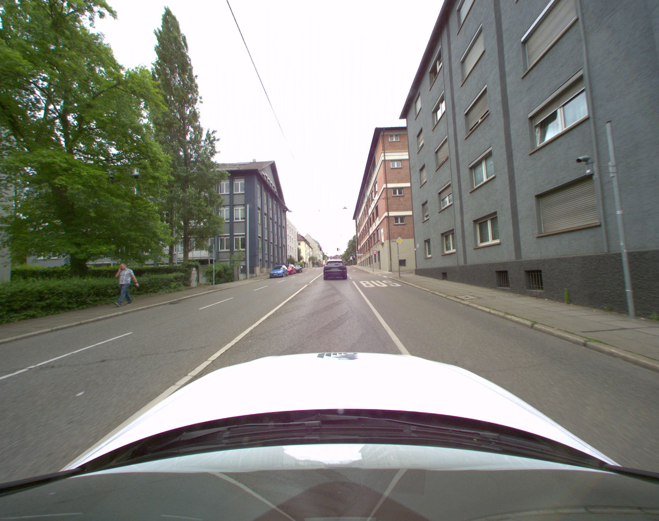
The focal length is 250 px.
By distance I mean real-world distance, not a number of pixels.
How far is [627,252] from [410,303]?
5.16 meters

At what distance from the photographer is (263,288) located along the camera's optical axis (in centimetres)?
1581

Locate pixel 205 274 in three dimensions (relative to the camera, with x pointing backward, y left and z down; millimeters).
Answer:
(-28489, 14860, 1740)

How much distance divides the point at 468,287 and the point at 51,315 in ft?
53.9

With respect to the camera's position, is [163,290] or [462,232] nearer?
[462,232]

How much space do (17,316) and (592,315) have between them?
1642 centimetres

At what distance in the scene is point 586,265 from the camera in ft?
20.6

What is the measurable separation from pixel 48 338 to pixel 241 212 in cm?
2763

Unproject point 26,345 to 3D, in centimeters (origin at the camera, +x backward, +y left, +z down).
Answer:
(-581, 724, 201)

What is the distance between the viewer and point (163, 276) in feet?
49.1

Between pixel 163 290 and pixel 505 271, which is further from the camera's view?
pixel 163 290

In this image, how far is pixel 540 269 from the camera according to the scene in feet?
25.3

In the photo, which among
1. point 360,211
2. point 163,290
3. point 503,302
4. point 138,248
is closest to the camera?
point 503,302

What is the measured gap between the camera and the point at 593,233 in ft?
20.2

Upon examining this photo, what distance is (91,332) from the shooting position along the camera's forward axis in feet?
21.9

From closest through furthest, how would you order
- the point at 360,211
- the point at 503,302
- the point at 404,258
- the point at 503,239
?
the point at 503,302 < the point at 503,239 < the point at 404,258 < the point at 360,211

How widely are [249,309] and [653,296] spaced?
9.94 meters

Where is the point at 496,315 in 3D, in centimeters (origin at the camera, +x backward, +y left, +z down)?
(-646, -426, 146)

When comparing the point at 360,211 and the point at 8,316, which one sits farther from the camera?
the point at 360,211

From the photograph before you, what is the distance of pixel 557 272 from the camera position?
23.3 ft

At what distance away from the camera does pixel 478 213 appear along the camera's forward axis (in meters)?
11.0

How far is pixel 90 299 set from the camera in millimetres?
10368

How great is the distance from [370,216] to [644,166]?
4153 cm
